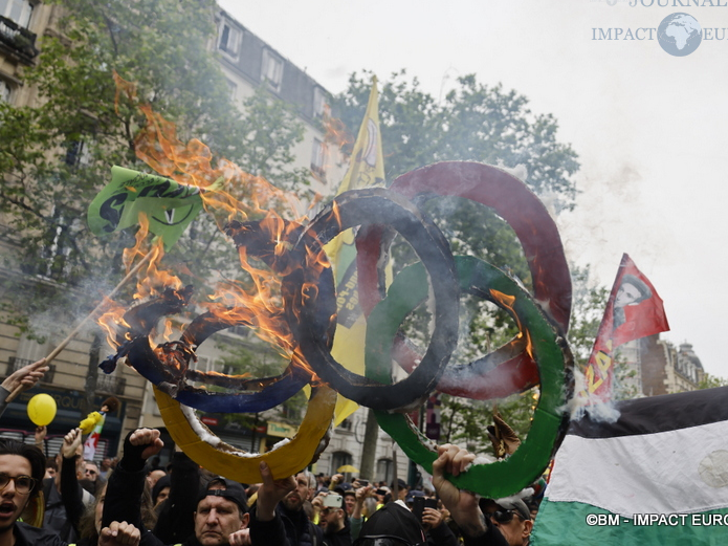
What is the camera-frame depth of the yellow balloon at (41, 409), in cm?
639.5
